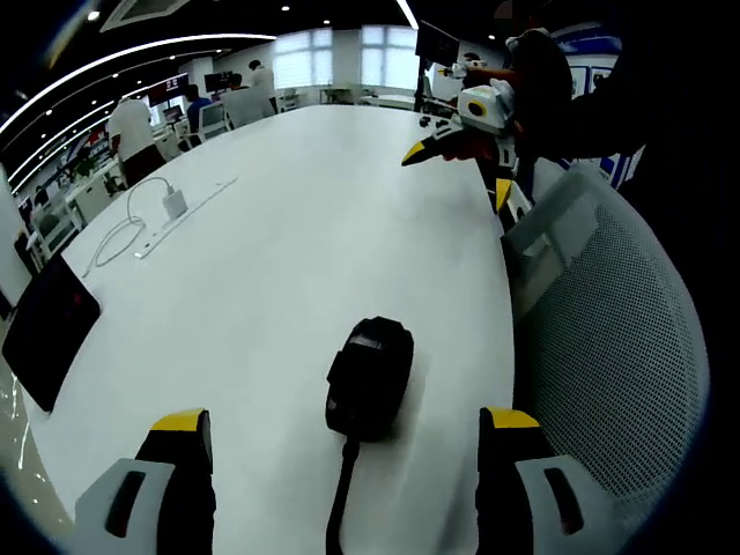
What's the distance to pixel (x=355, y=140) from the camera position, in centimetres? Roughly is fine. 68 centimetres.
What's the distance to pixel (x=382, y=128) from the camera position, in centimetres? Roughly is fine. 82 centimetres.
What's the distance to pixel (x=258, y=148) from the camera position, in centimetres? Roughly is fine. 66 centimetres.
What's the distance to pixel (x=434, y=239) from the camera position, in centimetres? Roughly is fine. 34 centimetres.
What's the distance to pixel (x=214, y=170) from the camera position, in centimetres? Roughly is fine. 55 centimetres.
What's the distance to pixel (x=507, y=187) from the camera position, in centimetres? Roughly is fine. 26 centimetres.
